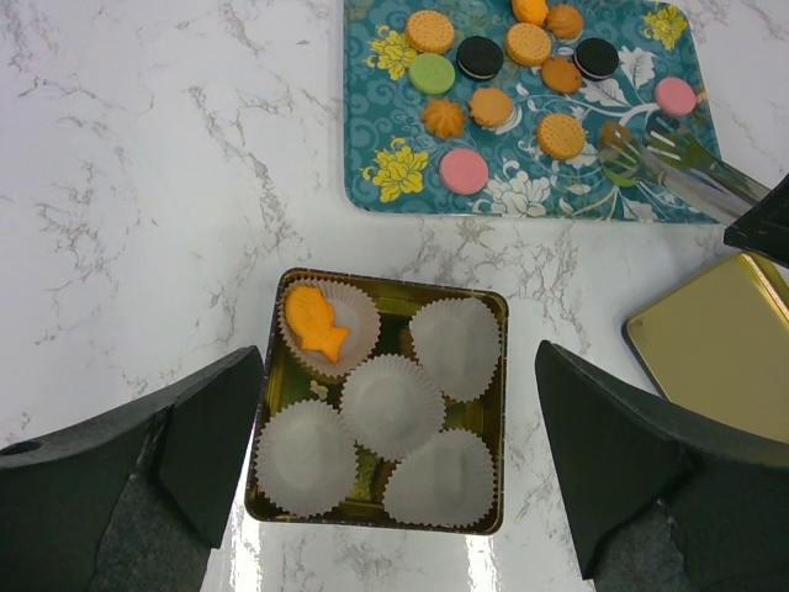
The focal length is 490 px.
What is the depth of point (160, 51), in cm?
43.3
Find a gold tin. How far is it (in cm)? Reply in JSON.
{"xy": [398, 299], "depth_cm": 37.5}
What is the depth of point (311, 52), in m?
0.457
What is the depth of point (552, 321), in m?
0.421
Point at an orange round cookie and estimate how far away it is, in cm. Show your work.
Location: (428, 30)
Edges: (406, 29), (454, 33)
Apparent span = sqrt((454 - 406)**2 + (33 - 29)**2) = 48 px
Actual span ~ 4.7 cm
Depth = focal length * actual span / apparent span = 490 * 4.7 / 48 = 48.0 cm
